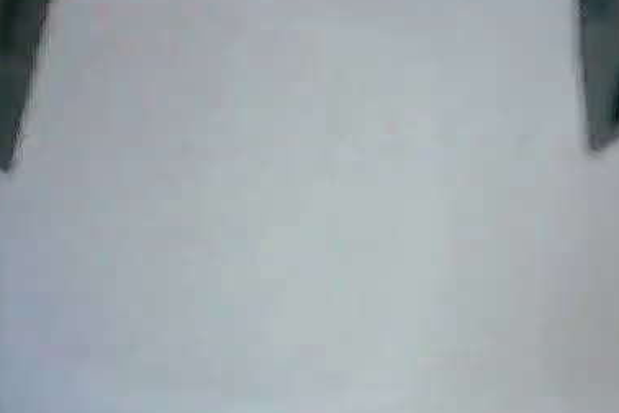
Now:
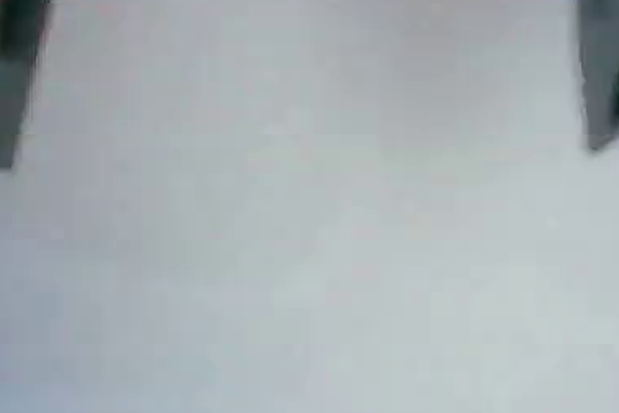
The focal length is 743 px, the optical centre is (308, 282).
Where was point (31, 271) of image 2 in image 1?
[48, 193]
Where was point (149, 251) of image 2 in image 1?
[155, 170]
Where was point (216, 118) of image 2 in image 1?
[209, 16]
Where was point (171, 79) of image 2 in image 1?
out of view
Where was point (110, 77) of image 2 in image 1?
out of view
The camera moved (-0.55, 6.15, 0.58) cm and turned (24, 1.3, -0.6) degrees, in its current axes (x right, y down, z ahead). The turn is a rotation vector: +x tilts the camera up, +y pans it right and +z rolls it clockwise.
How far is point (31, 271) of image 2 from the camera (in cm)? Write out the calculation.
In image 1: (48, 193)
Lens distortion: small
Without the rotation = (48, 193) rotated by (-24, -1.3, 0.6) degrees = (18, 509)
Parallax in y = 509 − 271 = 238 px
Pixels from centre = 509 − 282 = 227 px
Depth = (focal length × move down − pixels from centre × move ahead) ÷ parallax = (743 × 6.15 − 227 × 0.58) ÷ 238 = (4569.45 − 131.66) ÷ 238 = 4437.79 ÷ 238 = 18.6 cm
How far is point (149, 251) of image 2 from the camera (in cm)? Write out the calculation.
In image 1: (155, 170)
Lens distortion: small
Without the rotation = (155, 170) rotated by (-24, -1.3, 0.6) degrees = (133, 486)
Parallax in y = 486 − 251 = 235 px
Pixels from centre = 486 − 282 = 204 px
Depth = (focal length × move down − pixels from centre × move ahead) ÷ parallax = (743 × 6.15 − 204 × 0.58) ÷ 235 = (4569.45 − 118.32) ÷ 235 = 4451.13 ÷ 235 = 18.9 cm
